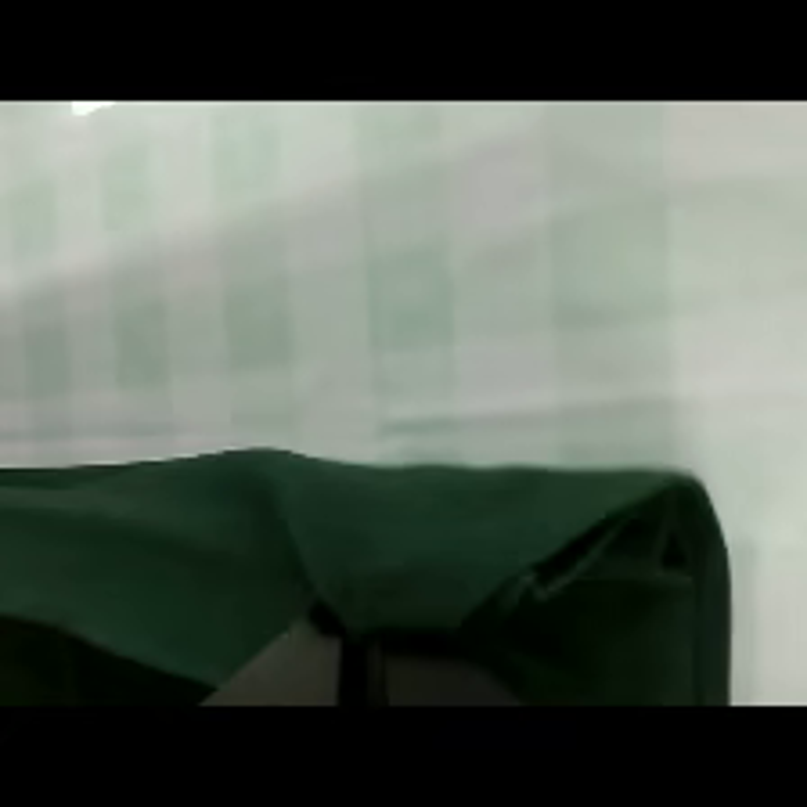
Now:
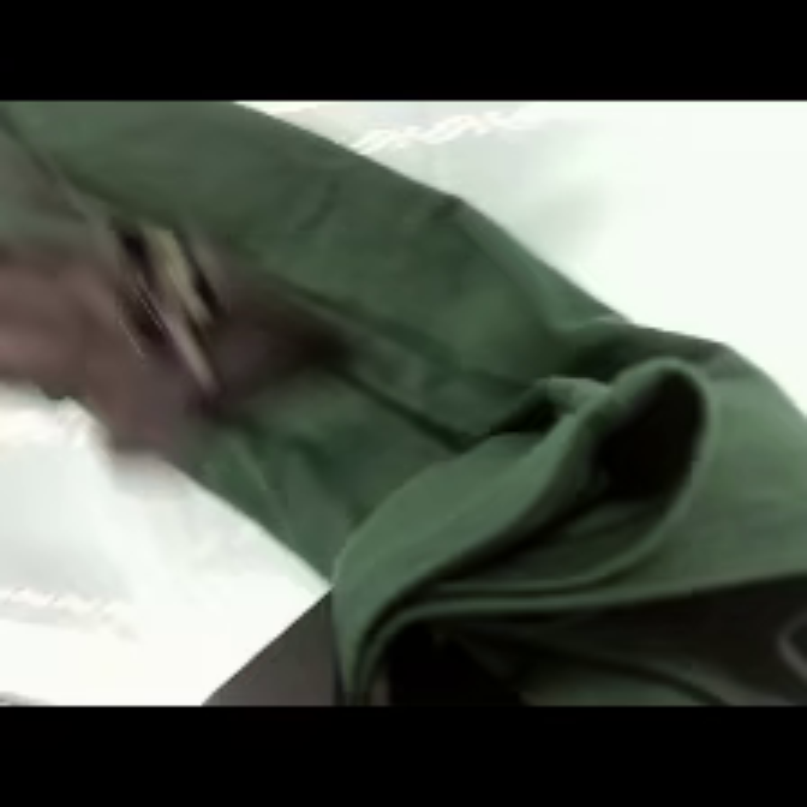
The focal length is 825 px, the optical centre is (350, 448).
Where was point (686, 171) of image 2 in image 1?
out of view
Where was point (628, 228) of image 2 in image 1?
out of view
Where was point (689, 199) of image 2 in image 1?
out of view
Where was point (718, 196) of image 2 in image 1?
out of view
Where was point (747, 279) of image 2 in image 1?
out of view
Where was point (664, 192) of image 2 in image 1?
out of view
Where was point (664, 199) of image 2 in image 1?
out of view
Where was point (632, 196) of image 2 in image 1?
out of view
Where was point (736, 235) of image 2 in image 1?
out of view
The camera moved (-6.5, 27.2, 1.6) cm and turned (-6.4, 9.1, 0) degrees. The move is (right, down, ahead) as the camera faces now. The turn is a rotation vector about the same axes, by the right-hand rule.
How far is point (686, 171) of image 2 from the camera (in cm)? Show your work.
Same point in image 1: out of view, so can't triangulate
Depth by eye ≈ 30.7 cm
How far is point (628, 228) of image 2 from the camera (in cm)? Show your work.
Same point in image 1: out of view, so can't triangulate
Depth by eye ≈ 32.0 cm
